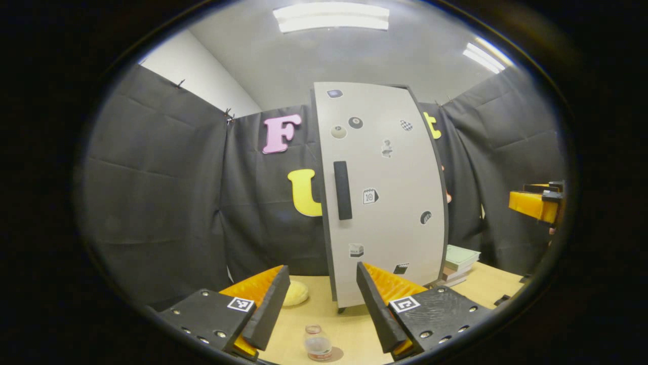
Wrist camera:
[request] How far does the surface at (320, 254) lie from the point of view of this shot (cm)?
[reply] ~87.8 cm
[request] I'm trying to figure out if the surface at (245, 142) or the surface at (186, 157) is closer to the camera. Which?
[reply] the surface at (186, 157)
[request] Tell me how far into the scene the surface at (237, 255) sits, measured from the camera. Answer in cm.
[reply] ~91.6 cm
[request] Taking 50 cm as the threshold, is the surface at (198, 203) beyond it from the camera?
[reply] yep
